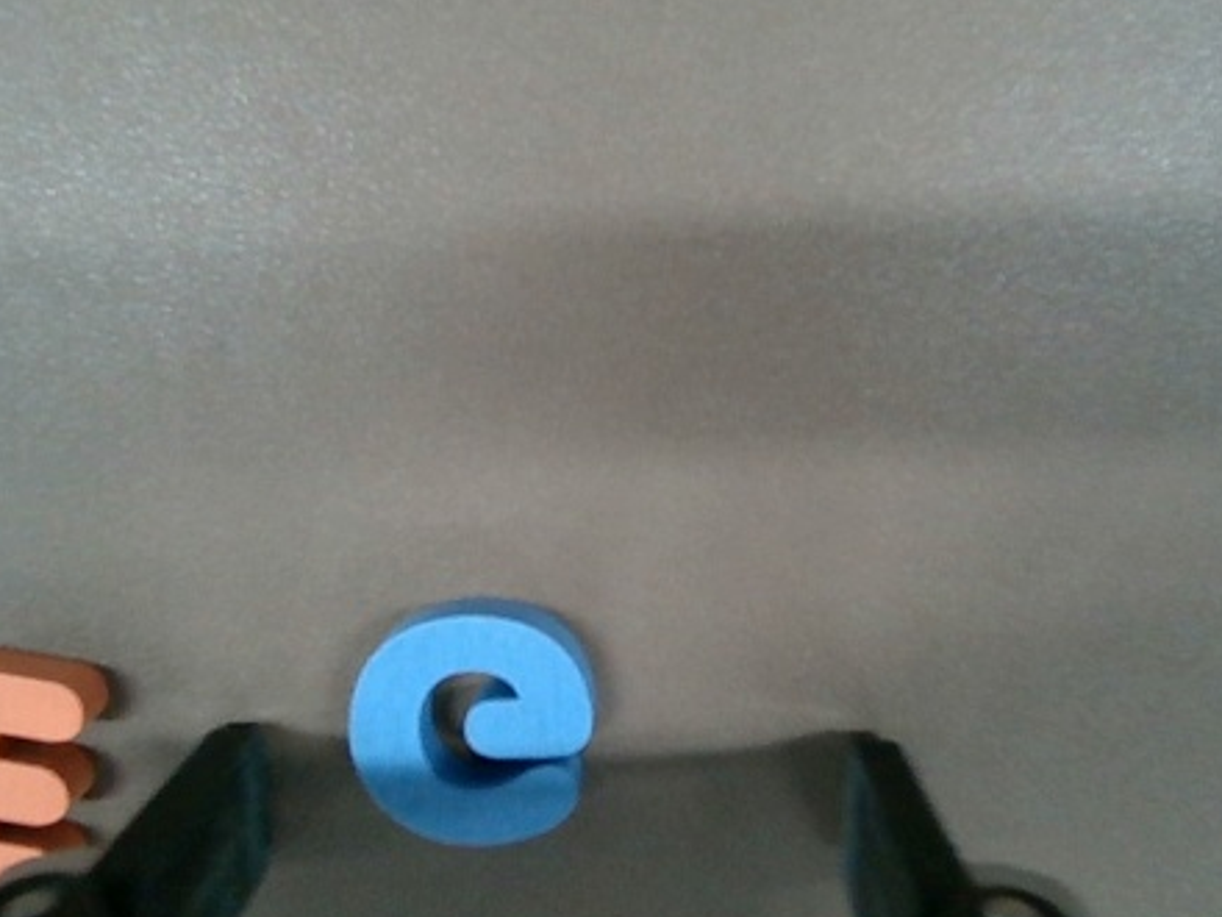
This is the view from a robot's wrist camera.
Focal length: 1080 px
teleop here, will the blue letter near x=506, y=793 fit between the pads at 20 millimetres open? no
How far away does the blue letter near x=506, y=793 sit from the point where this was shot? Somewhere near 141 millimetres.
